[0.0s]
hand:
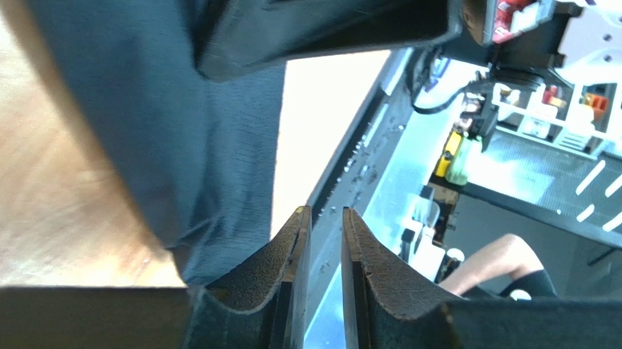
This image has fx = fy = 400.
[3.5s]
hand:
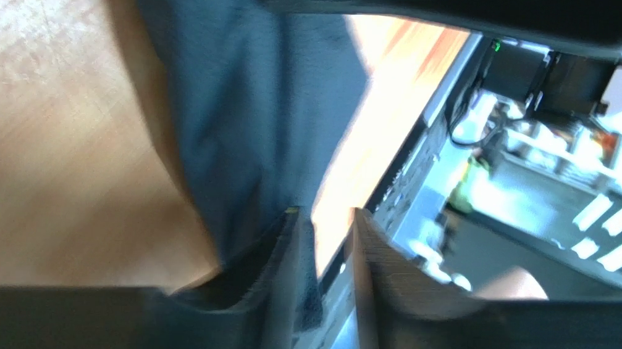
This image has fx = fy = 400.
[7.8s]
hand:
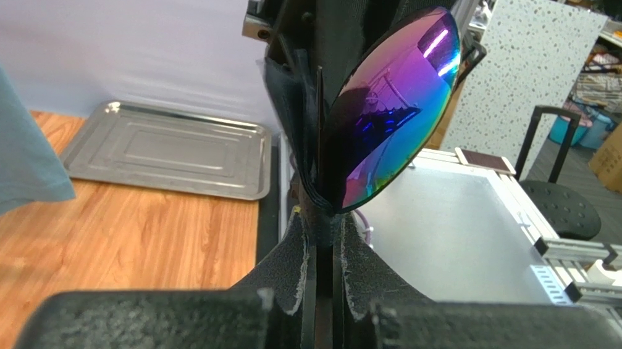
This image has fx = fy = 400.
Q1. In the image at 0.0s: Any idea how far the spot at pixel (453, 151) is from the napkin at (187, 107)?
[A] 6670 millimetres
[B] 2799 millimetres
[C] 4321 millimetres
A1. [C]

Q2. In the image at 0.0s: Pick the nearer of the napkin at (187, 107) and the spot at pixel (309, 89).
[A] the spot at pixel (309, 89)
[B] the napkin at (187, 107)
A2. [B]

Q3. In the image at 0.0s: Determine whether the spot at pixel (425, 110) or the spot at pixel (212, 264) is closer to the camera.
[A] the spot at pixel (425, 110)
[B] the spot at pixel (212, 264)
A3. [B]

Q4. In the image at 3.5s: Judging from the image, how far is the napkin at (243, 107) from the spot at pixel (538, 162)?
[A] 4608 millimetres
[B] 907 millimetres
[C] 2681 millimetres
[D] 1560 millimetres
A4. [A]

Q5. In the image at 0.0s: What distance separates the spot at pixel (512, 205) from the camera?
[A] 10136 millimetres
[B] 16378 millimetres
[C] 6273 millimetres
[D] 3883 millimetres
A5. [D]

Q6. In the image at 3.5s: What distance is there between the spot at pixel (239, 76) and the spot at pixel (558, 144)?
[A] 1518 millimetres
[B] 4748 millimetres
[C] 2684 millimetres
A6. [B]

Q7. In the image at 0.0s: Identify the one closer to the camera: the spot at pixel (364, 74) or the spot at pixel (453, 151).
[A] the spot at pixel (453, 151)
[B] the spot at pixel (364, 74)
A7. [B]

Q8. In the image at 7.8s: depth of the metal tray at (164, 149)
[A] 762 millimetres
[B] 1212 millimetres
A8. [A]

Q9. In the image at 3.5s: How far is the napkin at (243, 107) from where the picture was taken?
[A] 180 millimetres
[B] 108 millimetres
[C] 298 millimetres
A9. [B]

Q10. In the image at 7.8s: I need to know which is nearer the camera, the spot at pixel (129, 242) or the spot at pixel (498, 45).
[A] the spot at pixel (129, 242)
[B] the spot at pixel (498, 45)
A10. [A]

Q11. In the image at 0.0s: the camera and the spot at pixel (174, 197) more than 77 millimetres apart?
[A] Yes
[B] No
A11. [A]

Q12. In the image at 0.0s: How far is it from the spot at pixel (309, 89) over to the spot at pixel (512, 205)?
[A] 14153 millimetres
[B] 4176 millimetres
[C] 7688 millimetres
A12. [B]

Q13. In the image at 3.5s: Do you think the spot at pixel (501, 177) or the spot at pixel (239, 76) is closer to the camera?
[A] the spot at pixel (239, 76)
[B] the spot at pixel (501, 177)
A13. [A]

